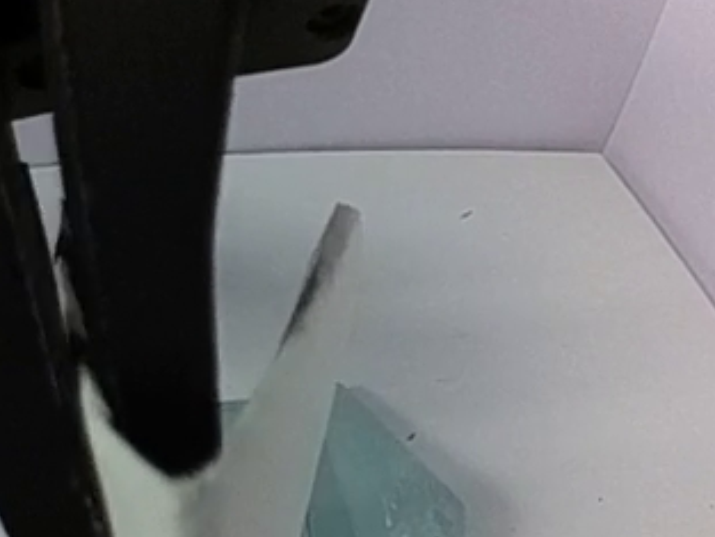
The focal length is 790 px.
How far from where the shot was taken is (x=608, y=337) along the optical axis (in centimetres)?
57.6

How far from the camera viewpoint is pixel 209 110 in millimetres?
51

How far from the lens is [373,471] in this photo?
444 millimetres

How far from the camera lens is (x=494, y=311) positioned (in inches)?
22.38

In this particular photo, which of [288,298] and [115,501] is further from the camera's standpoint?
[288,298]

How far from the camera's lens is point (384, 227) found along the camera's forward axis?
0.614 m

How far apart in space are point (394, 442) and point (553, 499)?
0.347 feet

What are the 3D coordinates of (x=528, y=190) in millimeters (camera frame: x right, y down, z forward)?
(154, -71, 695)

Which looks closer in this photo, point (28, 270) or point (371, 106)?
point (28, 270)

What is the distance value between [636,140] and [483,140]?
0.155 meters

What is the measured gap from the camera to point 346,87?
639mm

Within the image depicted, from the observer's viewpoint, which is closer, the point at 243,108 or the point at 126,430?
the point at 126,430

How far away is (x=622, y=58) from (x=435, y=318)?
1.114ft

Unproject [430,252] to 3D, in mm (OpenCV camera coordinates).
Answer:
(56, -13, 602)

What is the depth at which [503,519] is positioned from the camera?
439 mm

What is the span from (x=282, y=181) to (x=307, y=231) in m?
0.062

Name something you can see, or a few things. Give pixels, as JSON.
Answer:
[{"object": "pale sheet", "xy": [243, 508]}]

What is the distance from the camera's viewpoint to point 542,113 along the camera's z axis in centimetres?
71.9
